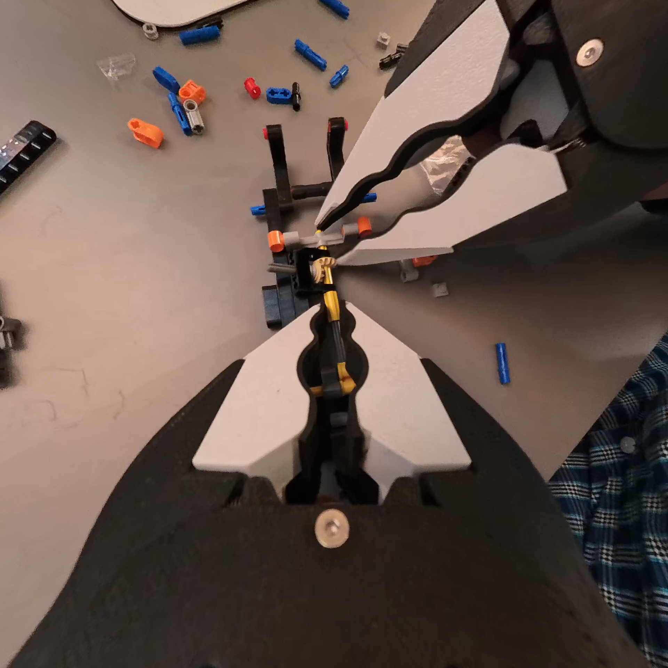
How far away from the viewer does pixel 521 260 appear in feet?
0.618

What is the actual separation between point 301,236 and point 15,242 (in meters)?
0.143

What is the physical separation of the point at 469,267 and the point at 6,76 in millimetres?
285

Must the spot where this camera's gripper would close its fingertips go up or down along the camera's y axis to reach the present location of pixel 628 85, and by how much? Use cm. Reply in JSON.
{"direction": "up", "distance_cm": 5.6}

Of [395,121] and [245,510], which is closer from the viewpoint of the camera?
[245,510]

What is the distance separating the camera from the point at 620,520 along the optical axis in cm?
15.9

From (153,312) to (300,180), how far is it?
11.4 cm

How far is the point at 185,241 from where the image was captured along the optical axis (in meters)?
0.155

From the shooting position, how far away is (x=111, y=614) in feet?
0.132

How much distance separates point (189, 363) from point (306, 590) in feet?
0.415

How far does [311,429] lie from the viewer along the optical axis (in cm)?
7.2

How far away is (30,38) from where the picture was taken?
0.159 metres

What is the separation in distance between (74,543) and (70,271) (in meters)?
0.127

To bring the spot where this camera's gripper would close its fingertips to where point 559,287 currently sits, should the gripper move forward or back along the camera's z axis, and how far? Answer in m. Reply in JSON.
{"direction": "forward", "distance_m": 0.038}

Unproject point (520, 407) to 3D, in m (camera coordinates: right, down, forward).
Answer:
(0.113, 0.044, 0.170)

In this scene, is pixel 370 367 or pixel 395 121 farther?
pixel 395 121

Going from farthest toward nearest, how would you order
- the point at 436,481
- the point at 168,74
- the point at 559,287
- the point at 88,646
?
the point at 559,287
the point at 168,74
the point at 436,481
the point at 88,646

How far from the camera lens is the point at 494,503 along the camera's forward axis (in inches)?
2.21

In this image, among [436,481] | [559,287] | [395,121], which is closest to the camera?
[436,481]

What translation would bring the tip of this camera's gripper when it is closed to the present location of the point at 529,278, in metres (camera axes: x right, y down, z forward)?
(0.130, -0.022, 0.035)

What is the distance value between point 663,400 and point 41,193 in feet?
1.126

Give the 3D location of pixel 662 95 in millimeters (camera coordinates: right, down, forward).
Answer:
(92, -66, 78)

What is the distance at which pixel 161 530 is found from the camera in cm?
5.2

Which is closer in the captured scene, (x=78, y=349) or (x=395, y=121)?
(x=395, y=121)

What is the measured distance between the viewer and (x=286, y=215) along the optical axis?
16.7cm

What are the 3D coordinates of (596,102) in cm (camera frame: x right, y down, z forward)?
(7.9, -7.0, 8.4)

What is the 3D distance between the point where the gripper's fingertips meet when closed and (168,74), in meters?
0.165
